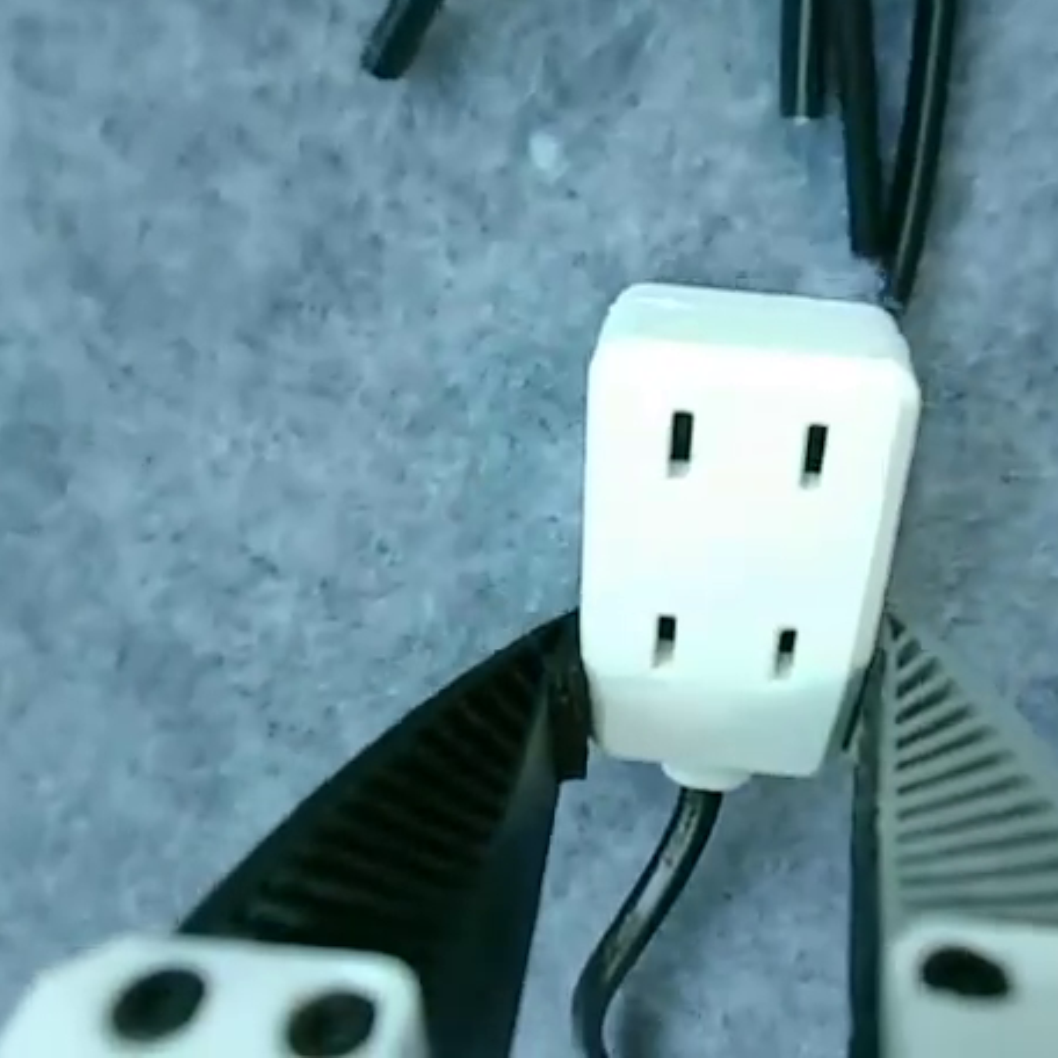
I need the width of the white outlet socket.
3 cm.
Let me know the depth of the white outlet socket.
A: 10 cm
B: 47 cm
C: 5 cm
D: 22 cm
A
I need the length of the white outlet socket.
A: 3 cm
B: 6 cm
B
